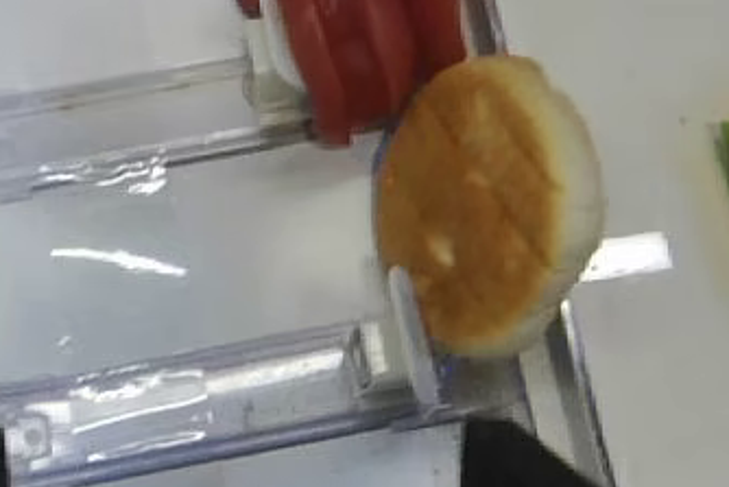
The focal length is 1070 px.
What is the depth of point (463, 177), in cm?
31.2
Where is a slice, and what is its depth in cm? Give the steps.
Position in the image: (490, 193)
Edges: (490, 57), (490, 354)
Apparent size = 354 − 57 = 297 px
True size ≈ 8.6 cm
Distance from the camera = focal length × true size ÷ apparent size = 1070 × 8.6 ÷ 297 = 31.0 cm
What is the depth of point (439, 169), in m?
0.321
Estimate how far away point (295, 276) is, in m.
0.359
